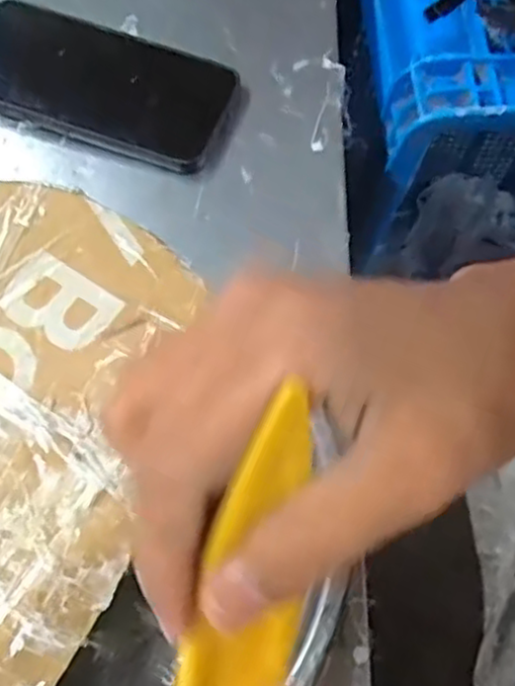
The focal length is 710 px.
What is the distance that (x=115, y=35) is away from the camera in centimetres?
44.1

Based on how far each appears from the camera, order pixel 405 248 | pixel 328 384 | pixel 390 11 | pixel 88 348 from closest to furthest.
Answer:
pixel 328 384 → pixel 88 348 → pixel 390 11 → pixel 405 248

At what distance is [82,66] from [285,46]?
124mm

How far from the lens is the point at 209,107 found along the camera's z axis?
0.42 metres

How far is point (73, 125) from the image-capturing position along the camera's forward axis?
16.38 inches

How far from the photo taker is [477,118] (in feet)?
1.41

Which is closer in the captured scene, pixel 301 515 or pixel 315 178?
pixel 301 515

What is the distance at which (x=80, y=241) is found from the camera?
0.32 metres

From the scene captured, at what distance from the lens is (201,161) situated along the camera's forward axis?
40.8cm

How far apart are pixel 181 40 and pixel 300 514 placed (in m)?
0.36

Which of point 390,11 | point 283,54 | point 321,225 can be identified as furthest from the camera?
point 390,11

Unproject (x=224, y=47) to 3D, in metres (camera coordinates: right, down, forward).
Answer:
(-0.020, -0.181, 0.444)

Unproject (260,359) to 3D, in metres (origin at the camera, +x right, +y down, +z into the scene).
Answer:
(0.001, 0.004, 0.157)

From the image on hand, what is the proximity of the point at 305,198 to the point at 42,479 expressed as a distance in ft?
0.71

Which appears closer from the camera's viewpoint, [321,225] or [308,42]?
[321,225]

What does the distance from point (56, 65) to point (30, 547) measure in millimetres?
295

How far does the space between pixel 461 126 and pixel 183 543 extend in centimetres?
35.6

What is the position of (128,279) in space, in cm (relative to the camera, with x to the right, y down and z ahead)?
(-5.5, -2.7, 30.9)

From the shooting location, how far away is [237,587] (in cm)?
16.5

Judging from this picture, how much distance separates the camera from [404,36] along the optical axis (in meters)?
0.49

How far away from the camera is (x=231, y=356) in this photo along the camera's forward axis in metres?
0.17

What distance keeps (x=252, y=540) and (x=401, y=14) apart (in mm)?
437

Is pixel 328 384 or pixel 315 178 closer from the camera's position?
pixel 328 384
